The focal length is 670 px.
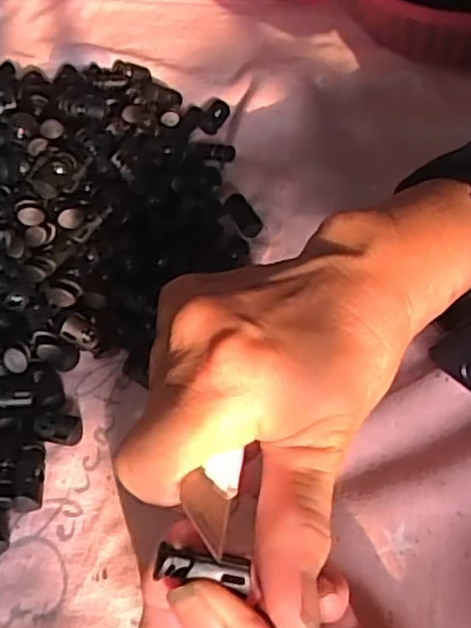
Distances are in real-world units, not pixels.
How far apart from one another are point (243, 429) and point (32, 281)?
174mm

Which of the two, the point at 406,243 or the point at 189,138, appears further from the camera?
the point at 189,138

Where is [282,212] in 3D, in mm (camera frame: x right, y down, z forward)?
(28, -61, 400)

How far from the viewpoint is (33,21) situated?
1.776 feet

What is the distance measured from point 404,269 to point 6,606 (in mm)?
196

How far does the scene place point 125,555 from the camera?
0.270m

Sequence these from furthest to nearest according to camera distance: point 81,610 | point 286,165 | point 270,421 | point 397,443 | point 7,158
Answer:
1. point 286,165
2. point 7,158
3. point 397,443
4. point 81,610
5. point 270,421

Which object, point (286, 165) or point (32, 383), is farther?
point (286, 165)

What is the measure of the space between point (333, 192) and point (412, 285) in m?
0.178

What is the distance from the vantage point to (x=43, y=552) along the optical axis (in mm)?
273

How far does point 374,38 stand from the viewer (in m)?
0.523

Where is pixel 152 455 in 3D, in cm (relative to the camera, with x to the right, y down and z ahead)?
(-2.4, 4.2, 20.0)

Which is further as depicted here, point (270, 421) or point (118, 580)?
point (118, 580)

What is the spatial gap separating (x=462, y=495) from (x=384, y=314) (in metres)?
0.098

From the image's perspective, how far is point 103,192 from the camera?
1.193 ft

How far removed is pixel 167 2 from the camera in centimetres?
56.4

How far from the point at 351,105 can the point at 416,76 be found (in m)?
0.073

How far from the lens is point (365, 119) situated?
45.9 centimetres

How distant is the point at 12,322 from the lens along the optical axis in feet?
1.066

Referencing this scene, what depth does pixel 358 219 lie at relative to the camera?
0.872 feet

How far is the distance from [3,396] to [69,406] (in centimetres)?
3.1

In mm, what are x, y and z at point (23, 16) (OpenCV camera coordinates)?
(-172, -244, 545)

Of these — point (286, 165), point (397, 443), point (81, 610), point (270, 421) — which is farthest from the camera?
point (286, 165)
